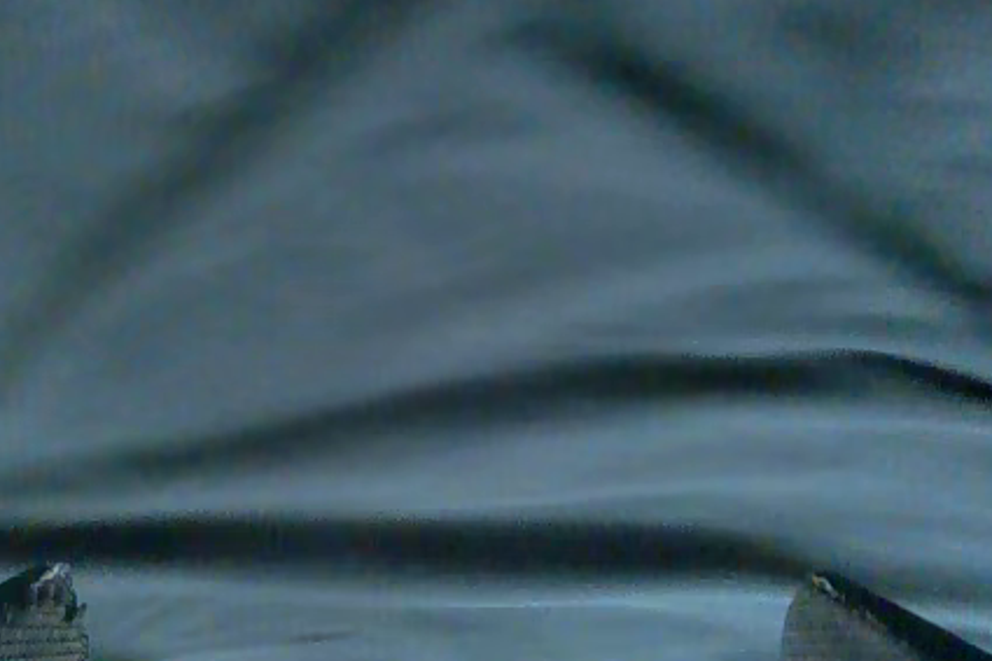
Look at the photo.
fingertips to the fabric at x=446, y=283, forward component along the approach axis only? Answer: The fabric at x=446, y=283 is 4.9 in ahead.
